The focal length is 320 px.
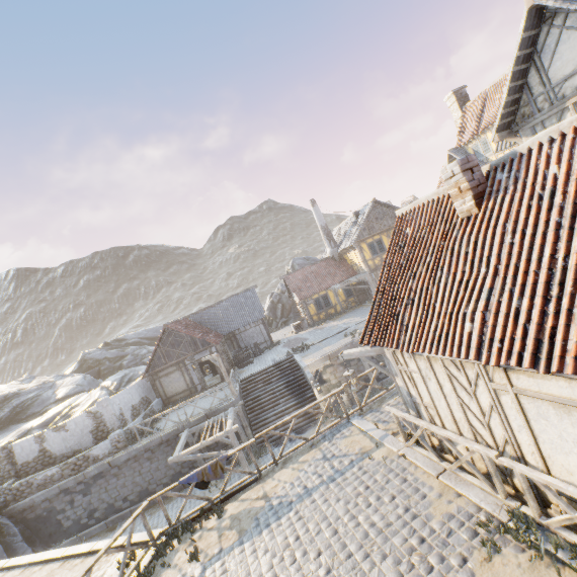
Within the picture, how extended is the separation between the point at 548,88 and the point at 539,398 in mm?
10443

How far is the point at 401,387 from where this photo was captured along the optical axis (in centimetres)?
845

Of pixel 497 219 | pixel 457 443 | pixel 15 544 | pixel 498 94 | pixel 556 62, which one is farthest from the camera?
pixel 498 94

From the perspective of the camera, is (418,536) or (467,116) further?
(467,116)

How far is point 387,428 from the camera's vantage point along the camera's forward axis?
1017cm

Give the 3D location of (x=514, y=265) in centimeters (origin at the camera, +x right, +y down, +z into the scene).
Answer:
(383, -39, 551)

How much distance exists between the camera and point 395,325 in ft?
26.3

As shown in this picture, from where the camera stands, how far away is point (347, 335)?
23.3m

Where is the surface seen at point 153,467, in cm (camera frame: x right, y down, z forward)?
(-791, 1045, 1914)

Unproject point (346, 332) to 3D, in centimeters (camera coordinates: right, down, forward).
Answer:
(416, 314, 2327)

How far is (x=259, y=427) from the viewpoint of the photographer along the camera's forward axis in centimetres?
2078

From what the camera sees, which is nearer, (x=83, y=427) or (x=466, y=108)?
(x=83, y=427)

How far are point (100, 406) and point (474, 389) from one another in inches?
834

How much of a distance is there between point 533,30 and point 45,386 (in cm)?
4248

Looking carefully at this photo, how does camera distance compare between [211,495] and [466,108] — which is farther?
[466,108]

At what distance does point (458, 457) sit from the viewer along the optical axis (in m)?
7.47

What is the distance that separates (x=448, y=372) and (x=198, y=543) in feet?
26.0

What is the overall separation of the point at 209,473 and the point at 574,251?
10.5 meters

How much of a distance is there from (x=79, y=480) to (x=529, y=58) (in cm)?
2799

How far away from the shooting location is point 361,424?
10901 millimetres

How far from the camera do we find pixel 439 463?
7599 millimetres

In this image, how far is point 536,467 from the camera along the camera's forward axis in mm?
5517

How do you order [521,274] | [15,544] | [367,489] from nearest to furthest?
[521,274], [367,489], [15,544]
